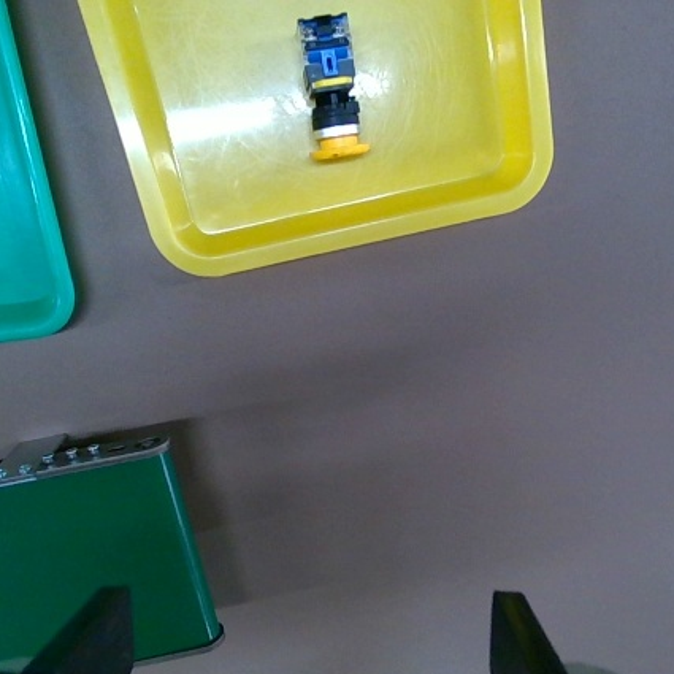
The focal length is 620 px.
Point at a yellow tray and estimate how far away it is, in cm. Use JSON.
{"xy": [200, 72], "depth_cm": 38.3}
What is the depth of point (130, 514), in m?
0.399
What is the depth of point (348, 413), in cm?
46.9
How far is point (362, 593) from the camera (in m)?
0.522
